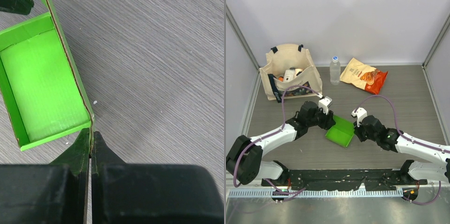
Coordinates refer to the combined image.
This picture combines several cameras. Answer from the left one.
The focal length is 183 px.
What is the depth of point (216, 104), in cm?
21.9
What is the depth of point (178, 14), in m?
0.223
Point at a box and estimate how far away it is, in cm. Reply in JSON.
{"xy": [42, 84], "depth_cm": 21.6}
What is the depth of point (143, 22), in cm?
22.6
